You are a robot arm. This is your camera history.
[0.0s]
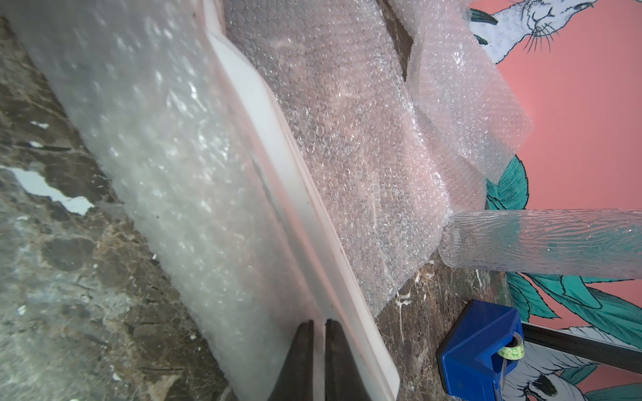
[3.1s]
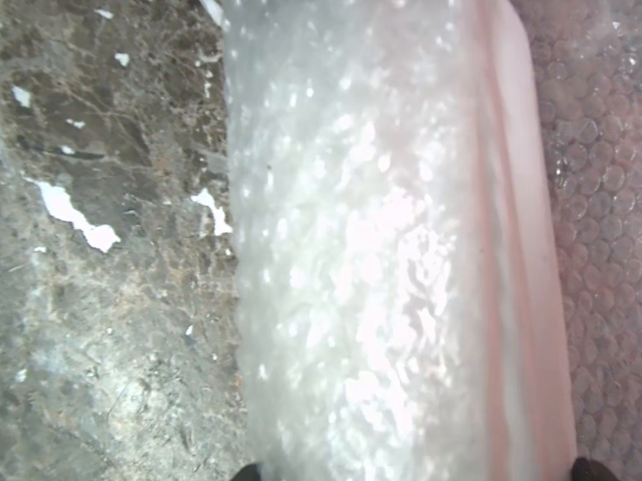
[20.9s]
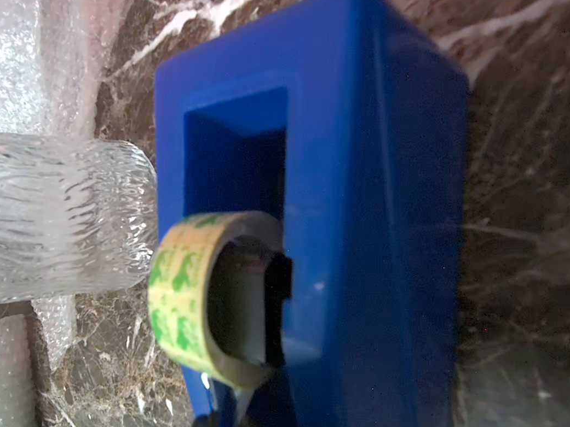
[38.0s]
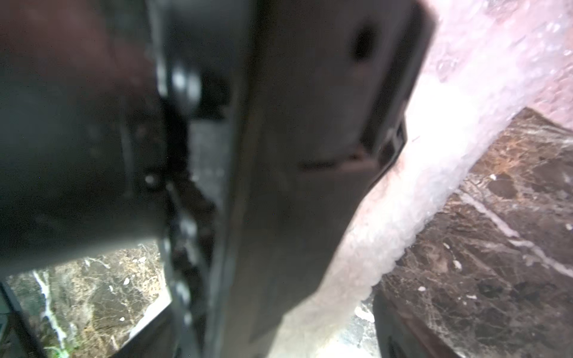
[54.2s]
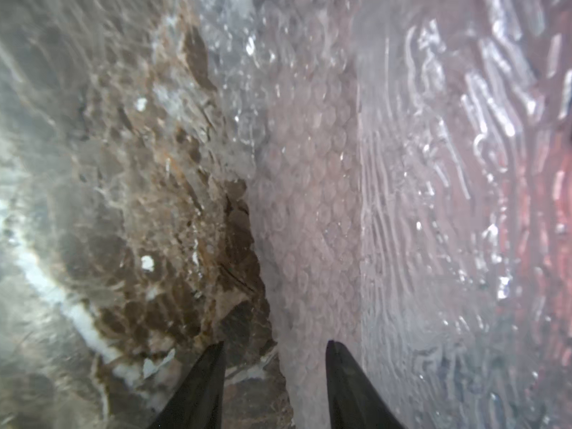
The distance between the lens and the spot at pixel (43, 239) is 0.07 m.
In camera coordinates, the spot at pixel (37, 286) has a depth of 0.07 m.
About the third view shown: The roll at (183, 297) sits 0.07 m from the camera.
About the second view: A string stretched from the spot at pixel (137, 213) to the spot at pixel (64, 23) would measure 0.07 m.
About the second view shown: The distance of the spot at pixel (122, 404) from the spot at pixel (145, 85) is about 0.11 m.
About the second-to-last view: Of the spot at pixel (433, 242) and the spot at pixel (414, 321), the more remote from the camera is the spot at pixel (433, 242).
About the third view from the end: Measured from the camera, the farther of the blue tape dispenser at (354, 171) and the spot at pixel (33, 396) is the spot at pixel (33, 396).
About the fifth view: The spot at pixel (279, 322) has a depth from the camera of 0.12 m.
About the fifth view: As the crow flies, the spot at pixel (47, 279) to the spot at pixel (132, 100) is 0.06 m.
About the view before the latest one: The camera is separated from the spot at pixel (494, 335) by 0.12 m.
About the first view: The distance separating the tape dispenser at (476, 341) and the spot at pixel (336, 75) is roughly 0.37 m.
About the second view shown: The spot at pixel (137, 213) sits 0.16 m from the camera.
